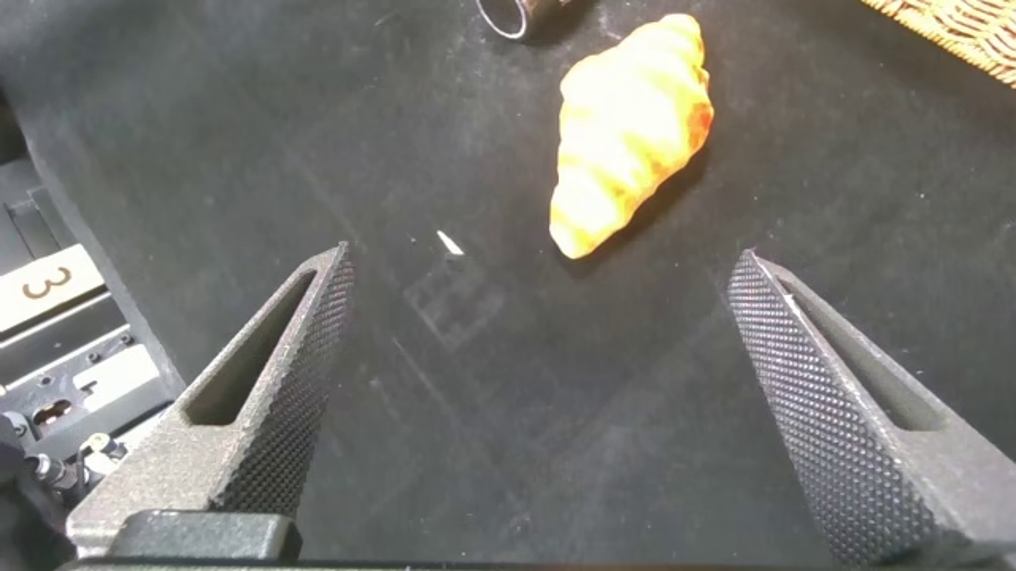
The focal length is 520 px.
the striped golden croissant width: 8 cm
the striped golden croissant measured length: 12 cm
